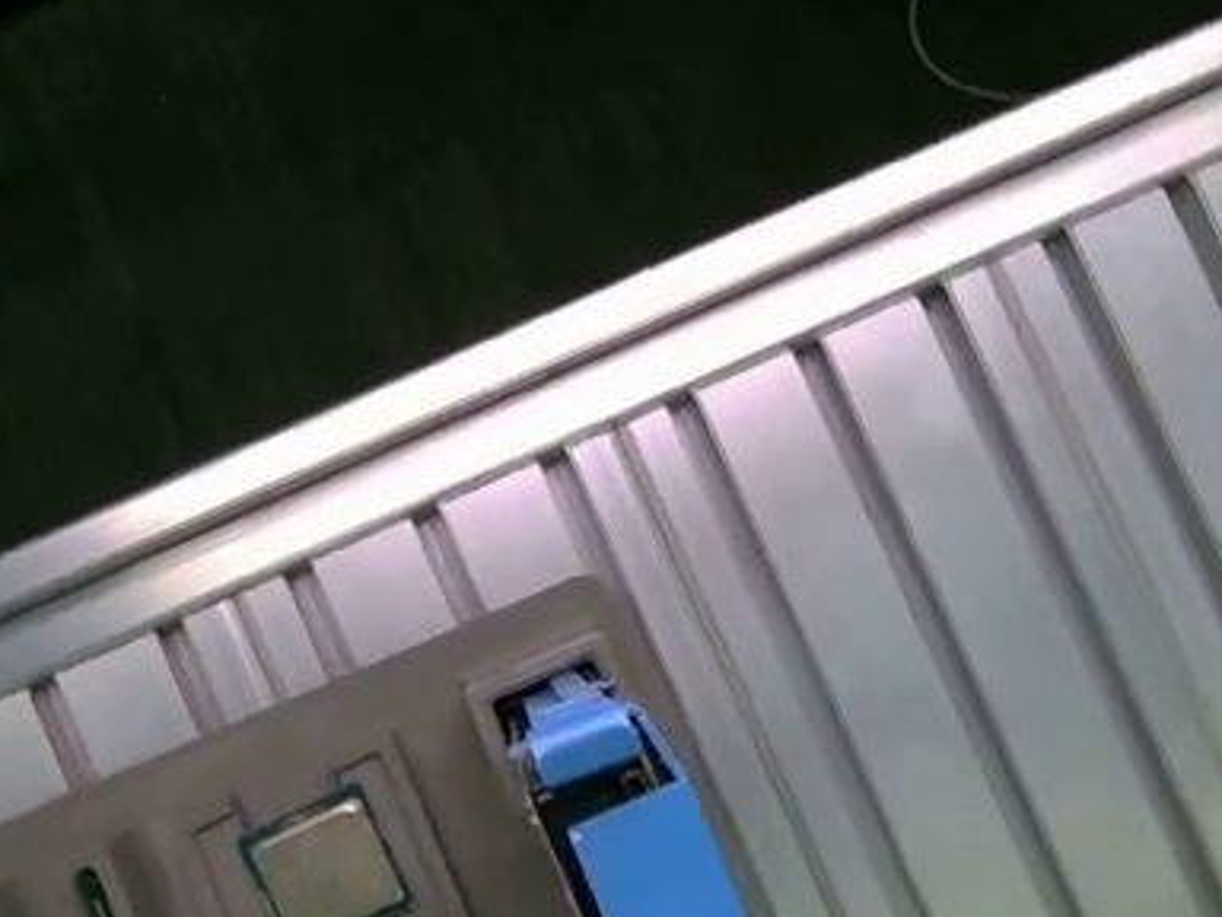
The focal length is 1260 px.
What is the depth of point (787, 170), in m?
1.161
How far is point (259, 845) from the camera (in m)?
0.333
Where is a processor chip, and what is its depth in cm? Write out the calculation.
Position in the image: (323, 867)
Edge pixels: (267, 903), (385, 848)
Size in pixels = sqrt((385 - 267)^2 + (903 - 848)^2) = 130 px
Physical size: about 3.5 cm
Distance = focal length * physical size / size in pixels = 1260 * 3.5 / 130 = 33.9 cm
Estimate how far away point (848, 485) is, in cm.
35.7
